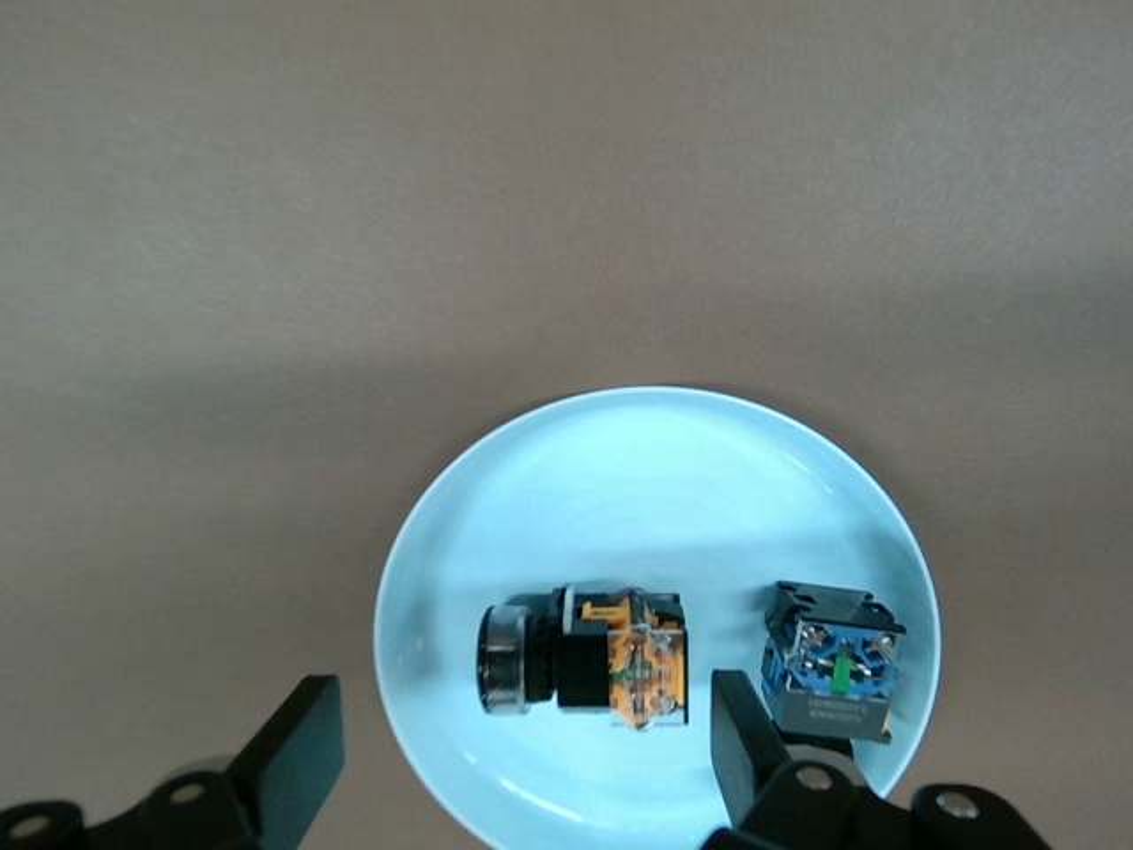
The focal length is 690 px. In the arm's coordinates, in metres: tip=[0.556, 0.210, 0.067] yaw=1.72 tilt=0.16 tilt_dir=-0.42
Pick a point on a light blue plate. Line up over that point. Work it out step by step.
Light blue plate: at (698, 494)
Spot straight below the gripper: (560, 567)
Gap right in the image ≈ 0.045 m
Gap up in the image ≈ 0.027 m
Image right, in the arm's axes = (cos(yaw), sin(yaw)) = (cos(1.72), sin(1.72)) = (-0.149, 0.989)
Image up, in the arm's axes = (-sin(yaw), cos(yaw)) = (-0.989, -0.149)
Move = gap right * image right + gap up * image up = 0.045 * (-0.149, 0.989) + 0.027 * (-0.989, -0.149) = (-0.033, 0.040) m
New position = tip + move = (0.556, 0.210) + (-0.033, 0.040) = (0.523, 0.250) m
Distance to move = sqrt((-0.033)^2 + 0.040^2) = 0.052 m
Lined up before the move (within 0.02 m)? 0.052 >= 0.02, so no
